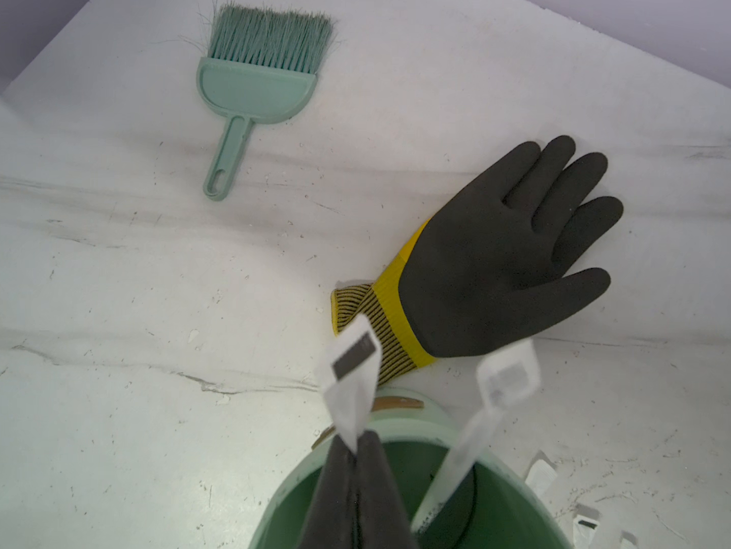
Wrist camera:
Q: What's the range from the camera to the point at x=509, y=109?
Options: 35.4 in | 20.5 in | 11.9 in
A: 11.9 in
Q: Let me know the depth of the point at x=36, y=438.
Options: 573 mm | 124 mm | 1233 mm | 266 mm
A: 266 mm
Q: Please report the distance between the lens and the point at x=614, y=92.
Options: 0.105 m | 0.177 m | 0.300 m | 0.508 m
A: 0.300 m
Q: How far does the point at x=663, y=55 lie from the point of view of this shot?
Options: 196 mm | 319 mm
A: 319 mm
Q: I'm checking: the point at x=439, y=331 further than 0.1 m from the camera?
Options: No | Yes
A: Yes
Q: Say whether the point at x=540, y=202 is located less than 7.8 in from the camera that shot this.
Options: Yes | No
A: No
